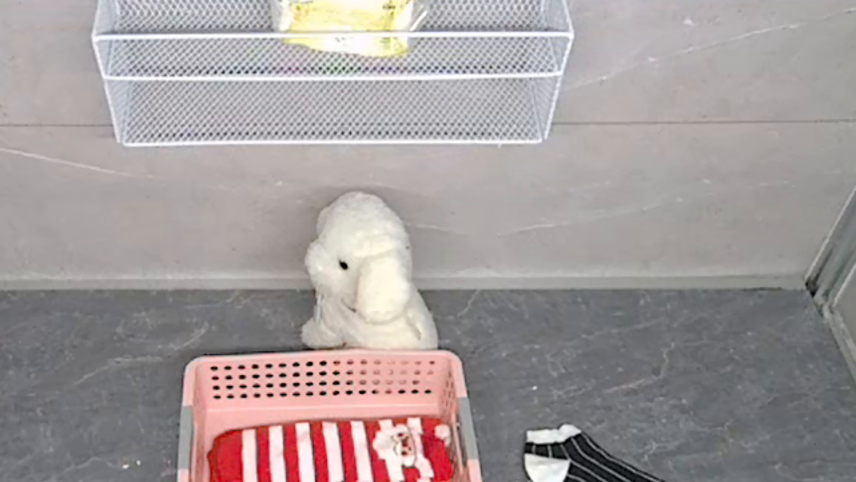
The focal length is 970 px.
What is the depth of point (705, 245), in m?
1.222
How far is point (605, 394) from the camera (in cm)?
113.1
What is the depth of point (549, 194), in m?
1.174
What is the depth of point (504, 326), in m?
1.202
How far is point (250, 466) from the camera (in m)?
1.025
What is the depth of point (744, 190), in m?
1.167
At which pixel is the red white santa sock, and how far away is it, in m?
(329, 459), 1.022 m
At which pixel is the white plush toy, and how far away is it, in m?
(357, 263), 0.995 m
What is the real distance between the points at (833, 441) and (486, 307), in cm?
41.9
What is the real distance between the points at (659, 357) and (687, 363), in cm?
3.3
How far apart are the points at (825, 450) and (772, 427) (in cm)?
5.9
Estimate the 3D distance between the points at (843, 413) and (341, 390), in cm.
57.7
